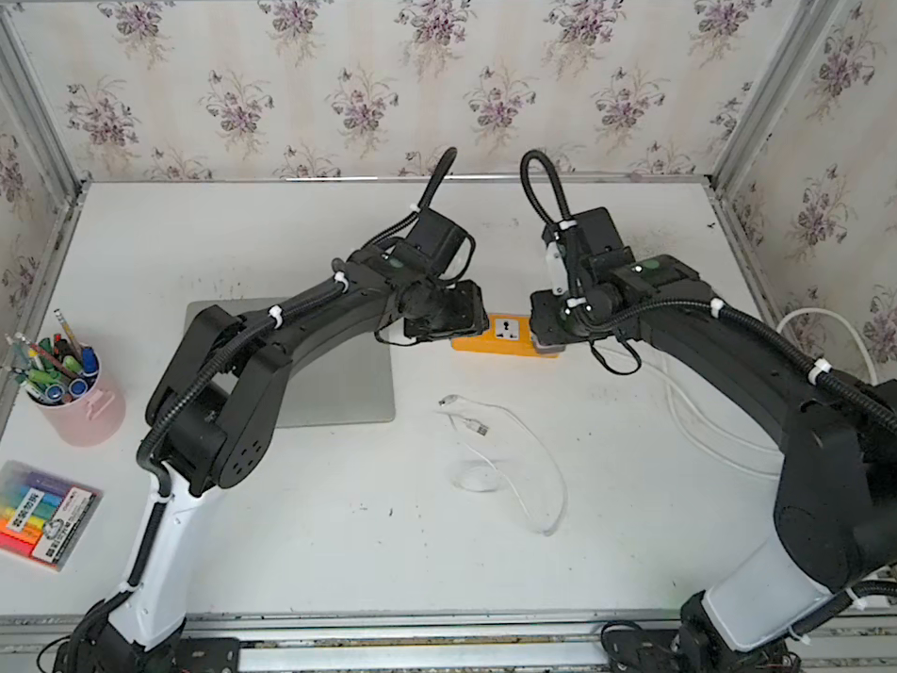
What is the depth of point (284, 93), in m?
1.125
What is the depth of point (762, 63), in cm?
108.1
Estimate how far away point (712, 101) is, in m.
1.158
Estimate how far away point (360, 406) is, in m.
0.937
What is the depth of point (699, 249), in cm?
113.1
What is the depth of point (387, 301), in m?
0.689
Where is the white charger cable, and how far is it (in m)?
(486, 429), 0.923 m
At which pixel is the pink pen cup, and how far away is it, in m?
(63, 376), 0.838 m
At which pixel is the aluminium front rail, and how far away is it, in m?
(297, 670), 0.753 m
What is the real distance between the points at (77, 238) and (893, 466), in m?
1.099
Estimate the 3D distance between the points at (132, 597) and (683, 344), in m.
0.531
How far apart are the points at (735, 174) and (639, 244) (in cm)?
25.3
